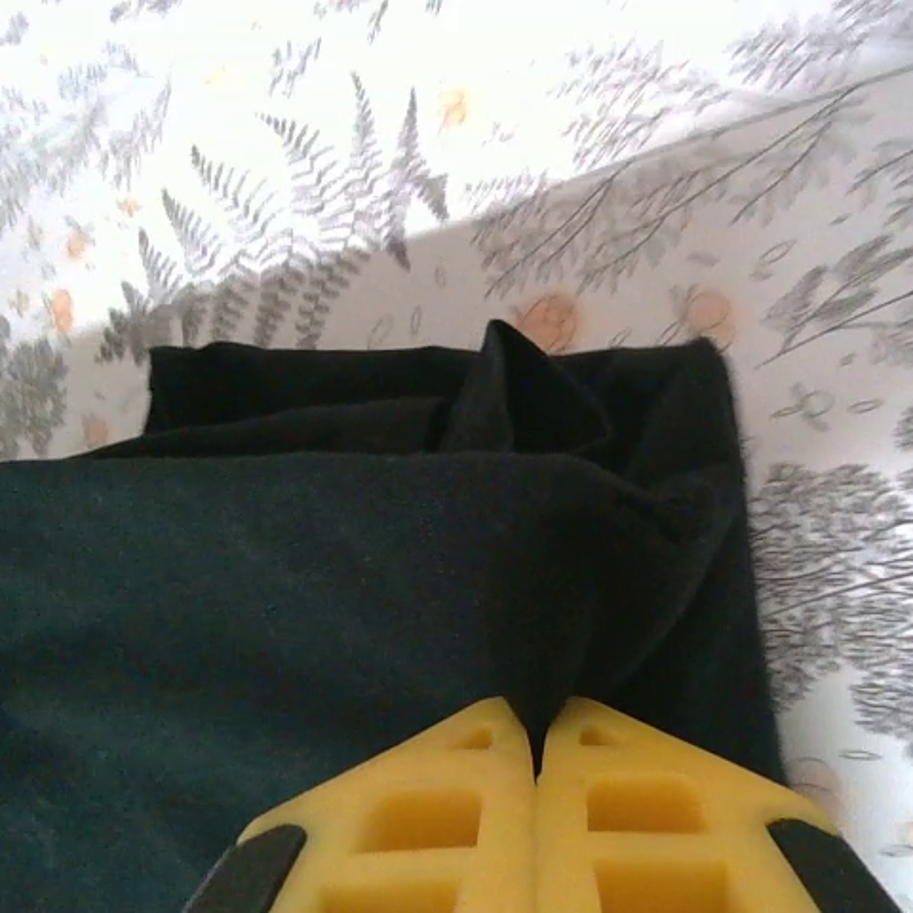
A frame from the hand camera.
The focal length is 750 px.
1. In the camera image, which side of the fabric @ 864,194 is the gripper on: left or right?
left
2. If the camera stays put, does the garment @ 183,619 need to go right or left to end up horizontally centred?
right
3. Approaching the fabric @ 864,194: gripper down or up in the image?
up
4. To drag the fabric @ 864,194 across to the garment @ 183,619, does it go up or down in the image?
down
